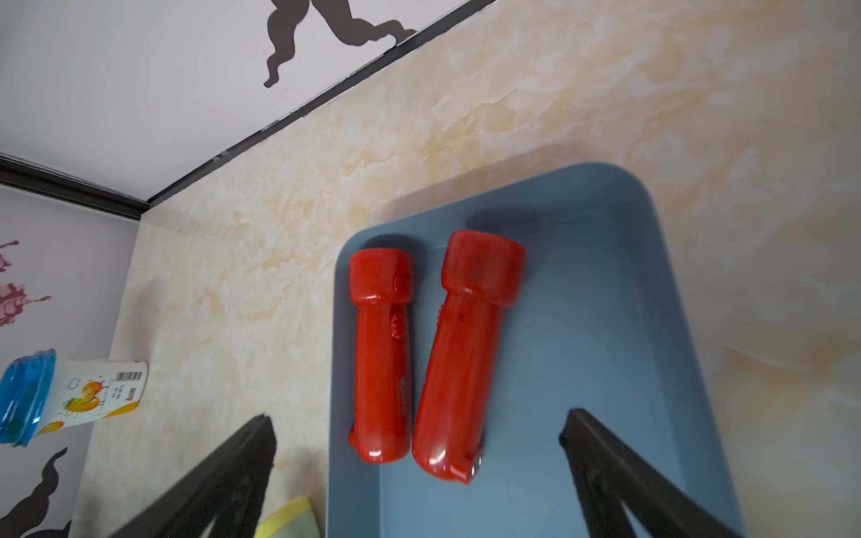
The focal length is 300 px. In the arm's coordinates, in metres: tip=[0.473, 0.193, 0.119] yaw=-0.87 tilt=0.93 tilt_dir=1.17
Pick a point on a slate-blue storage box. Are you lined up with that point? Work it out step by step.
Slate-blue storage box: pixel (605, 326)
Going straight down, the gripper lands at: (510, 407)
Offset right in the image ≈ 0.054 m
Offset up in the image ≈ 0.039 m
Image right, in the arm's axes = (cos(yaw), sin(yaw)) = (cos(-0.87), sin(-0.87)) = (0.645, -0.764)
Image up, in the arm's axes = (-sin(yaw), cos(yaw)) = (0.764, 0.645)
Move = offset right × image right + offset up × image up = 0.054 × (0.645, -0.764) + 0.039 × (0.764, 0.645) = (0.065, -0.016) m
Target = tip + move = (0.473, 0.193) + (0.065, -0.016) = (0.538, 0.177) m
Length of the move = √(0.065² + (-0.016)²) = 0.067 m
Lined up (within 0.02 m)? 0.067 ≥ 0.02, so no
